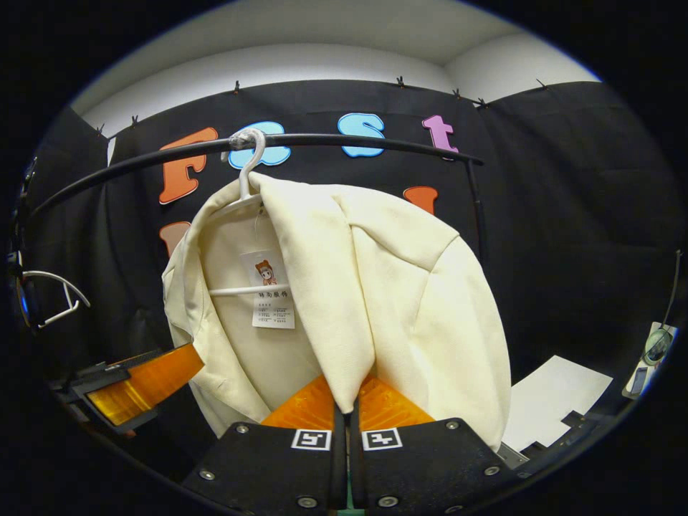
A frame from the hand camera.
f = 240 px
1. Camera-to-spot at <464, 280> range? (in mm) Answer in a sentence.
In camera coordinates, the spot at <464, 280> has a depth of 156 millimeters.
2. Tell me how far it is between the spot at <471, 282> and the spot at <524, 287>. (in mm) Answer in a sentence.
distance from the spot at <471, 282> to the spot at <524, 287> is roughly 1237 millimeters
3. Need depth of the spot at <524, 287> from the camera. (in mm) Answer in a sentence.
The estimated depth of the spot at <524, 287> from the camera is 973 millimeters.
